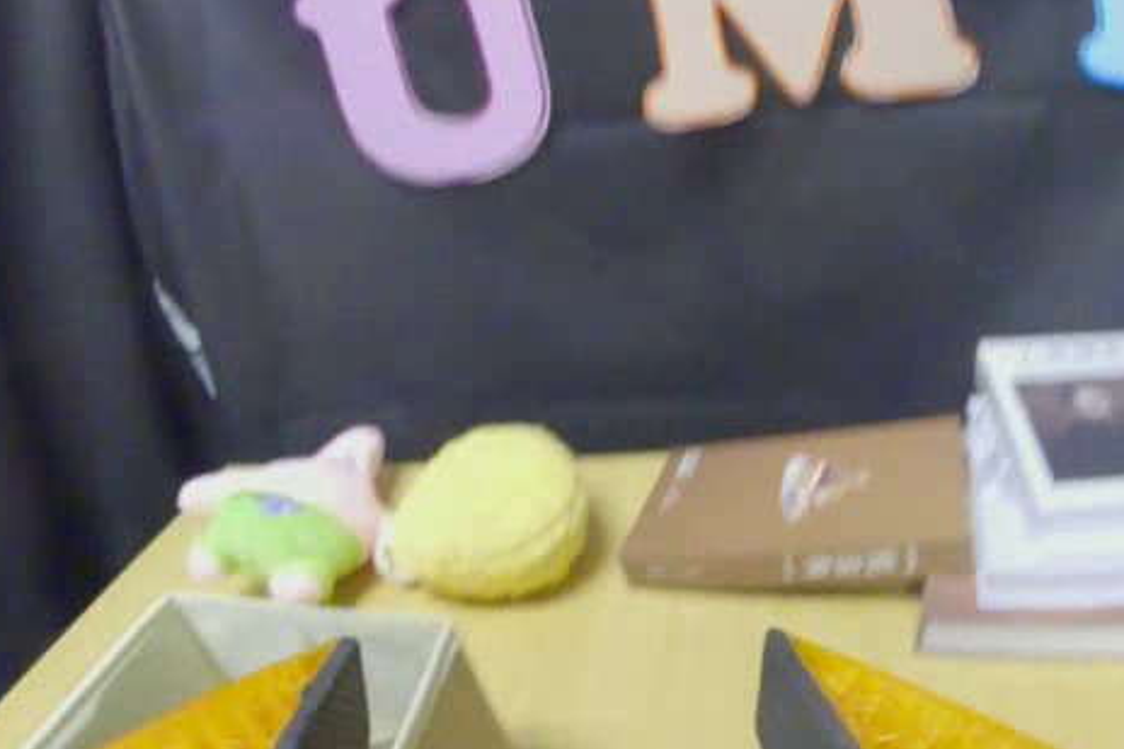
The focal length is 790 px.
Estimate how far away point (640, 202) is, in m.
0.92
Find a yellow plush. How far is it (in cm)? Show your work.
Pixel: (490, 524)
Edge pixels: (391, 512), (587, 512)
Size in pixels = 587 − 391 = 196 px
Physical size ≈ 15.9 cm
Depth = focal length × physical size ÷ size in pixels = 790 × 15.9 ÷ 196 = 64.1 cm
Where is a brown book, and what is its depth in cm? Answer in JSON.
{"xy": [803, 507], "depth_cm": 60.1}
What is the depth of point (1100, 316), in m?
0.80
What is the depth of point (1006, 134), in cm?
76.9
